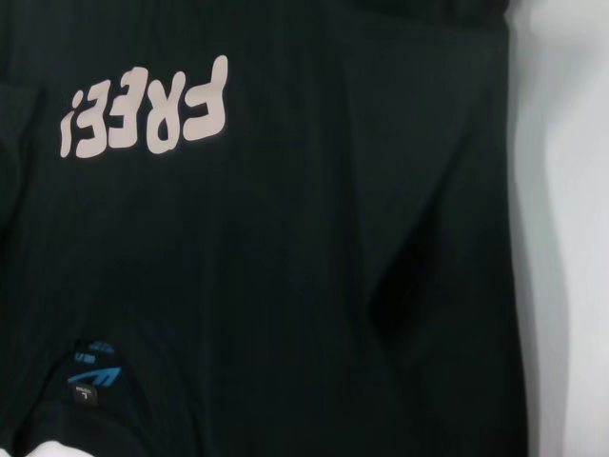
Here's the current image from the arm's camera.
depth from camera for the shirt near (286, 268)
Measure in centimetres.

27.5cm

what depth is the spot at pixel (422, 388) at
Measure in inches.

9.0in

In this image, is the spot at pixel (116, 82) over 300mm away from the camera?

yes

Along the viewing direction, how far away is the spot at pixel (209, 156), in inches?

12.7in

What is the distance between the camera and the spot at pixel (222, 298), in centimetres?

29.6cm

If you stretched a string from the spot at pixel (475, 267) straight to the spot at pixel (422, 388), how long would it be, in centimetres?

5.2cm

